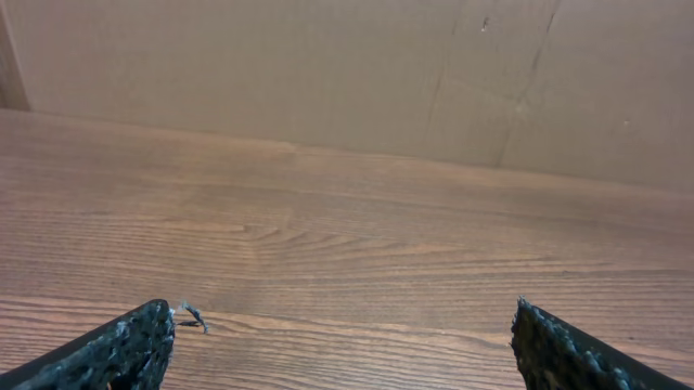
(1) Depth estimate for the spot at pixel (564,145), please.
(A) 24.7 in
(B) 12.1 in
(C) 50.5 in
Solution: A
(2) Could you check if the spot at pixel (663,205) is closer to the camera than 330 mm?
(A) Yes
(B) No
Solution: B
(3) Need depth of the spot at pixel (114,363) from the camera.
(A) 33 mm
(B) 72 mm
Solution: B
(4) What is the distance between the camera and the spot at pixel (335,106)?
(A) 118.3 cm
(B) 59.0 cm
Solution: B
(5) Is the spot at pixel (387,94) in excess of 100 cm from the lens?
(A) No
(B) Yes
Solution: A
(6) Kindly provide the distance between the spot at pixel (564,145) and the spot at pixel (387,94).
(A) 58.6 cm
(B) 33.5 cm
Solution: B
